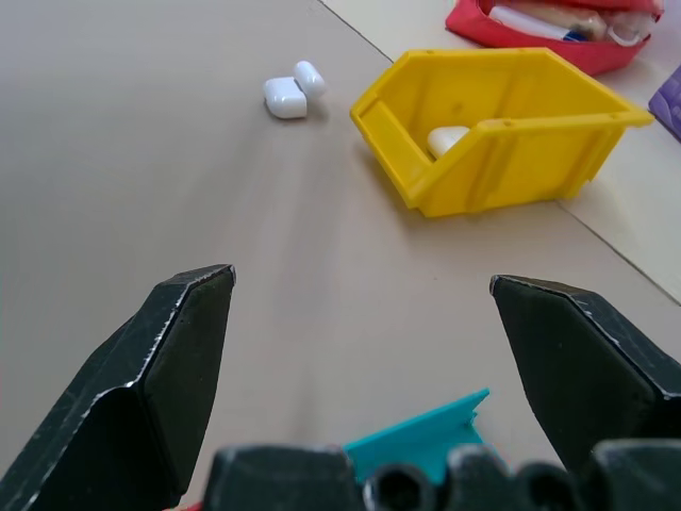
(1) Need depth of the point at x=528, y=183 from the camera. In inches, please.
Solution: 11.8 in
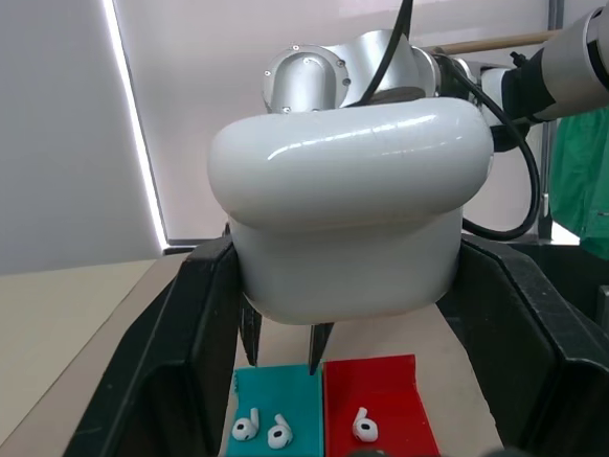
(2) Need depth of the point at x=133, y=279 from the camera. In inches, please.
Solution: 24.5 in
